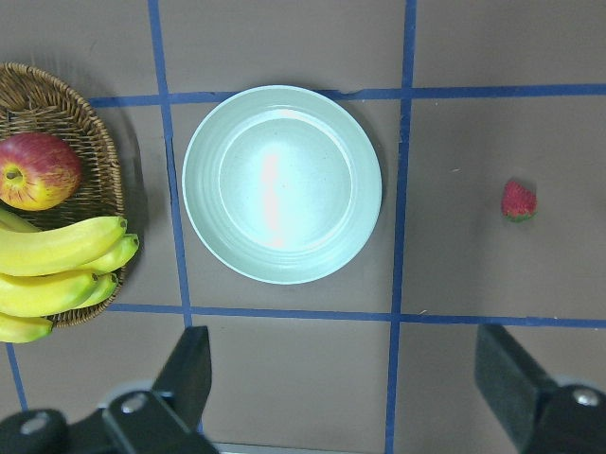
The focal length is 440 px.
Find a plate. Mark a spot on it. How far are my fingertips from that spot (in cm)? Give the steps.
Where the fingertips would meet: pixel (342, 333), depth ~ 15.9 cm
Plate: pixel (280, 182), depth ~ 45.0 cm
Ahead = object depth - fingertip depth = 45.0 - 15.9 = 29.1 cm
Right of the fingertips ~ -4.2 cm
Down from the fingertips ~ -8.3 cm
Straight-line distance = sqrt(ahead**2 + right**2 + down**2) = sqrt(29.1**2 + (-4.2)**2 + (-8.3)**2) = 30.6 cm
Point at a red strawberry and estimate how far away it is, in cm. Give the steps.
Pixel: (518, 202)
Edge pixels: (518, 183), (518, 221)
Size in pixels = 221 - 183 = 38 px
Real size ~ 3.6 cm
Depth = focal length * real size / size in pixels = 440 * 3.6 / 38 = 41.7 cm
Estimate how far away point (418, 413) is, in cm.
52.1
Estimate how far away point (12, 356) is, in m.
0.561
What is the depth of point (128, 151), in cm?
46.4
